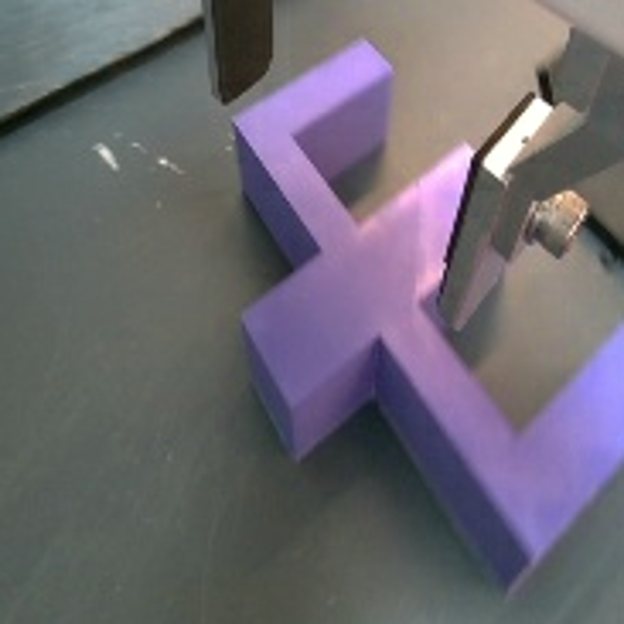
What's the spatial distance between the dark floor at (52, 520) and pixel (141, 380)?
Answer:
Approx. 44 mm.
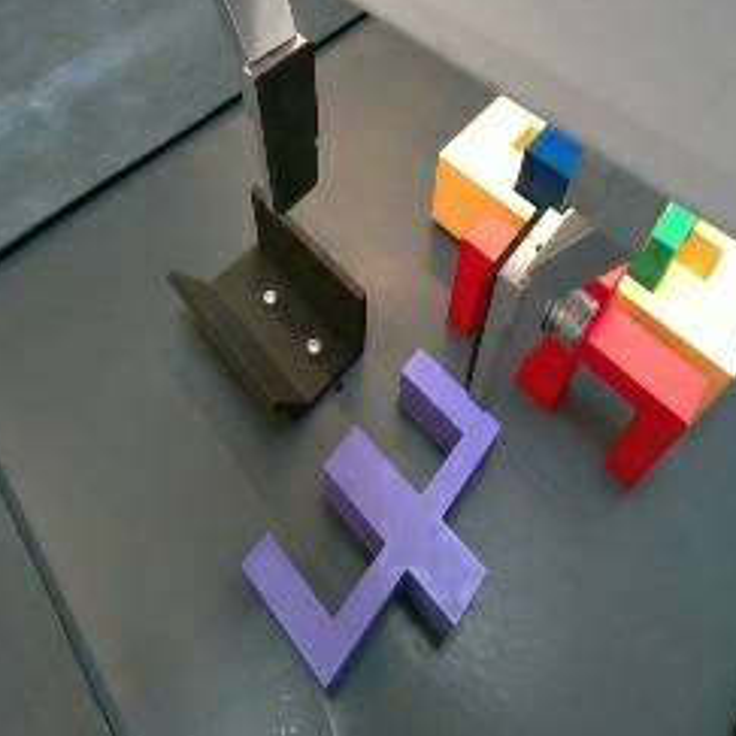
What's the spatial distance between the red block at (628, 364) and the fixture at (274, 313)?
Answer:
Approx. 242 mm.
